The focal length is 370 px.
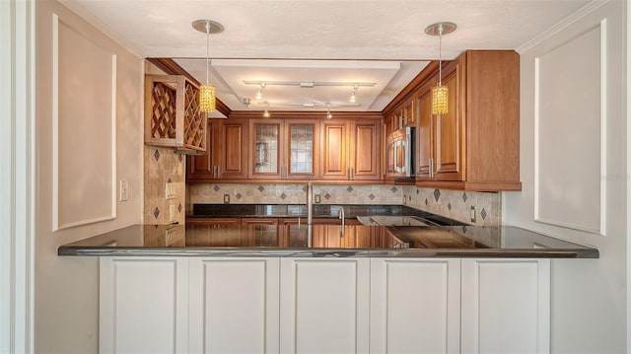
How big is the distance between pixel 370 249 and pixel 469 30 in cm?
125

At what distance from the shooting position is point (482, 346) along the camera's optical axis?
5.77 feet

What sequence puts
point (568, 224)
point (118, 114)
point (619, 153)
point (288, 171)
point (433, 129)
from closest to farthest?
point (619, 153), point (568, 224), point (118, 114), point (433, 129), point (288, 171)

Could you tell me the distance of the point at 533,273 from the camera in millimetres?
1766

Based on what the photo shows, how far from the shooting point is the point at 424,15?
1721 millimetres

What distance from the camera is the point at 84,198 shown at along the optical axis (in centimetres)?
178

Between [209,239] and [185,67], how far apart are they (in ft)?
4.93

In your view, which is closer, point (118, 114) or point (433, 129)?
point (118, 114)

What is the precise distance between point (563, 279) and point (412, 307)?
28.3 inches

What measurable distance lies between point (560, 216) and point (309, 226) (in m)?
1.36

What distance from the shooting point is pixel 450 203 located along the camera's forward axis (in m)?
3.23

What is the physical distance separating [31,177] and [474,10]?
6.58 ft

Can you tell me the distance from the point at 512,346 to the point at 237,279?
1361 millimetres

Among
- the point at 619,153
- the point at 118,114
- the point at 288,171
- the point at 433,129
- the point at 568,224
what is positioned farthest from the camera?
the point at 288,171

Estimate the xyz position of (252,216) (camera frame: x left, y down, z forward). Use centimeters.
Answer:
(78, 49, 455)

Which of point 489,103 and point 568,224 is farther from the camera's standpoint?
point 489,103

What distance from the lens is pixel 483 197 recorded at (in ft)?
8.45

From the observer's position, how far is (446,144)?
2457mm

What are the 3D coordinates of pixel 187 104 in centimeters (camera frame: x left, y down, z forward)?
(93, -53, 266)

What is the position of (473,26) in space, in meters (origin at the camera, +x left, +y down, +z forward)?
(-0.80, -0.76, 1.84)

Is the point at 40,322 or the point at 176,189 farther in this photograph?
the point at 176,189

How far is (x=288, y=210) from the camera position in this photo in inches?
185

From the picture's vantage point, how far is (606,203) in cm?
150
